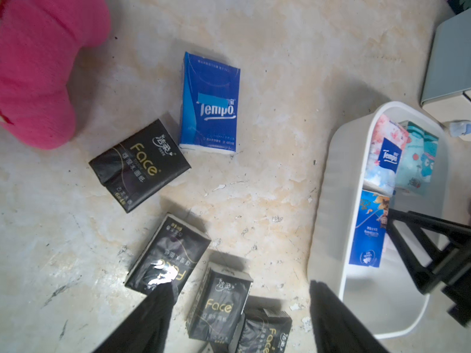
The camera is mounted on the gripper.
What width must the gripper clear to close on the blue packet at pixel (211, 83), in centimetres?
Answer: Maybe 4.8 cm.
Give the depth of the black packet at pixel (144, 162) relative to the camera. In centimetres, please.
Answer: It's roughly 16.1 cm from the lens.
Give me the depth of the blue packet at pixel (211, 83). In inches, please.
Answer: The camera is 6.8 in from the blue packet at pixel (211, 83).
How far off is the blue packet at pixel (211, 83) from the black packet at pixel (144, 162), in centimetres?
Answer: Around 8.4 cm.
